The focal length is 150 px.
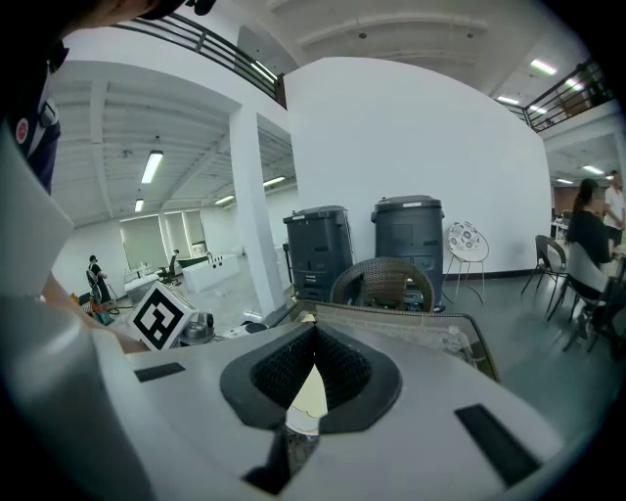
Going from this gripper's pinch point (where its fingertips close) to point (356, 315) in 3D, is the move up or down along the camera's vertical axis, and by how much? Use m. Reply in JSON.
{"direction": "down", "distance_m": 0.168}

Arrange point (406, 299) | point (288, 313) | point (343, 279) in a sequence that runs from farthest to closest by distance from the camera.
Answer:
point (406, 299) → point (343, 279) → point (288, 313)

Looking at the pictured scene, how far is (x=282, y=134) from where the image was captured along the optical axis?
6.266ft

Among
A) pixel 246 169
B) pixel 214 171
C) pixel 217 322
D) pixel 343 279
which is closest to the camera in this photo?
pixel 343 279

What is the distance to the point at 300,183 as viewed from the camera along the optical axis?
2108 millimetres

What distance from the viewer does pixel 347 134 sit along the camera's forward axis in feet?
5.445

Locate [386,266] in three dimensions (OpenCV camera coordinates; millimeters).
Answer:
(446, 105, 870)

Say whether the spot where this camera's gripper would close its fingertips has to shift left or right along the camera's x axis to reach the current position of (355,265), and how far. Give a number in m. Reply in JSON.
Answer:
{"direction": "right", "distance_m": 0.267}

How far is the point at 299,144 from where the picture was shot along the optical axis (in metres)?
1.955

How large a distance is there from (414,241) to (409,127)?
1513 millimetres

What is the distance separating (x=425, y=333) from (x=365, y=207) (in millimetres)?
1714

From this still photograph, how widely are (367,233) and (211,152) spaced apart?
299.5 cm

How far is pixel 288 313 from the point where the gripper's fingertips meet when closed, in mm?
464

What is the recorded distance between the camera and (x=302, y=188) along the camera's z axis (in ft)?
6.945

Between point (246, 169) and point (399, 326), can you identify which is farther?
point (246, 169)

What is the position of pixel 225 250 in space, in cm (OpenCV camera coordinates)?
(-335.4, 4.3, 502.8)

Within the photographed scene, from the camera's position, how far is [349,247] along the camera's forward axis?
4.756ft

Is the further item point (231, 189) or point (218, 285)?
point (231, 189)

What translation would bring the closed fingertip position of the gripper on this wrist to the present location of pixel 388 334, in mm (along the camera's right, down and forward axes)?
(215, 187, 256)

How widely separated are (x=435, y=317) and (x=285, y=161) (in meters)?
4.069

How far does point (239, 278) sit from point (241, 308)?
158.9 centimetres

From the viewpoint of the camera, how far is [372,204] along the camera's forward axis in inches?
69.85

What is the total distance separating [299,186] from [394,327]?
216.8cm

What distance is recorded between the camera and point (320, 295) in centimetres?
140.4

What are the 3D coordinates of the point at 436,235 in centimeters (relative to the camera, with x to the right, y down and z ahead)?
(93.1, -11.2, 94.9)

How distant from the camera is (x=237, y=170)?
133.5 cm

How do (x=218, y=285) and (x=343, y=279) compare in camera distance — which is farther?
(x=218, y=285)
